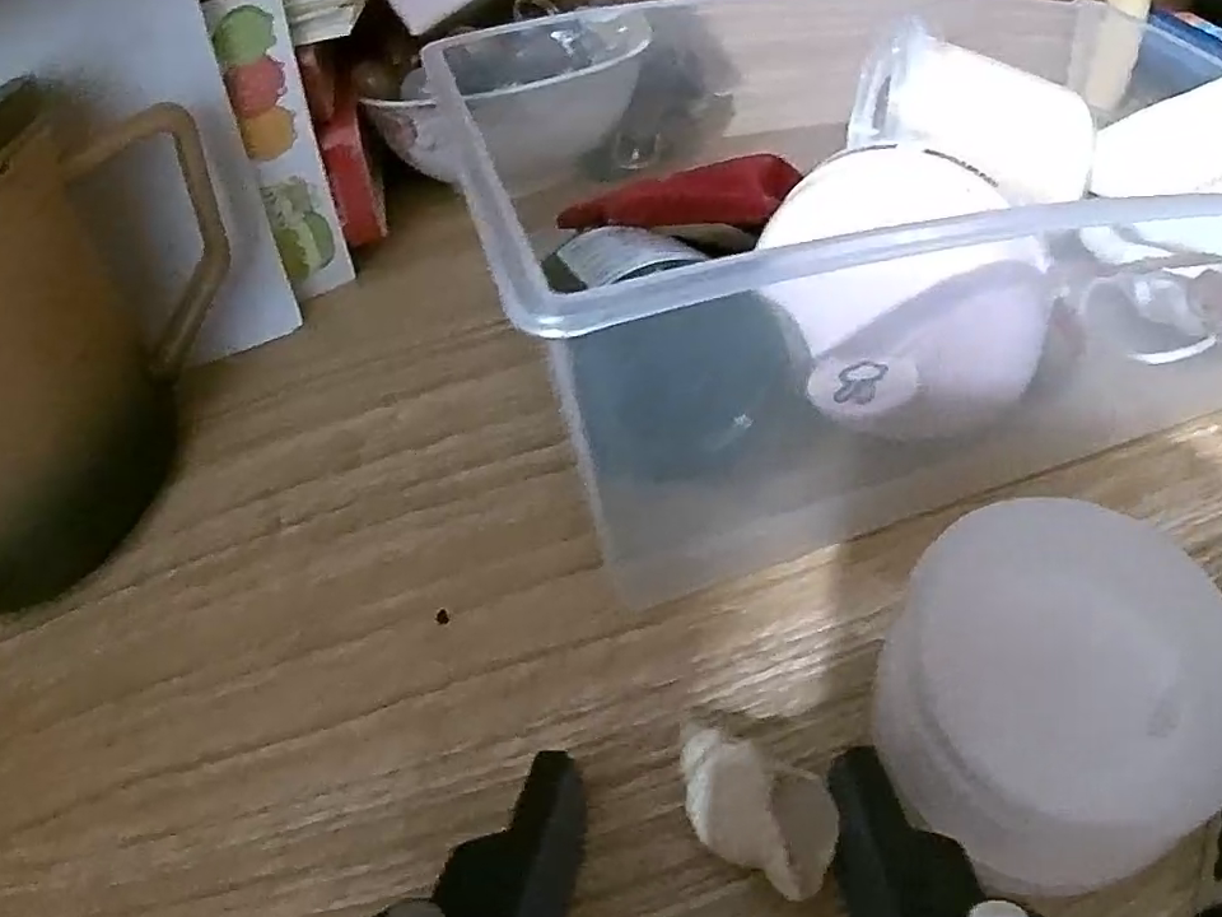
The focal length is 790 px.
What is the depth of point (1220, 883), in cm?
10.2
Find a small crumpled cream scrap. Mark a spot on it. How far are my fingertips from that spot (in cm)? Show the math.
Where the fingertips would meet: pixel (710, 781), depth ≈ 13.1 cm
Small crumpled cream scrap: pixel (754, 815), depth ≈ 12.0 cm
Forward = object depth - fingertip depth = 12.0 - 13.1 = -1.1 cm
Right of the fingertips ≈ 0.7 cm
Down from the fingertips ≈ 0.3 cm
Distance = √(forward² + right² + down²) = √((-1.1)² + 0.7² + 0.3²) = 1.3 cm
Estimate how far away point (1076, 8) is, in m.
0.218
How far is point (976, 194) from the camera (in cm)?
12.7
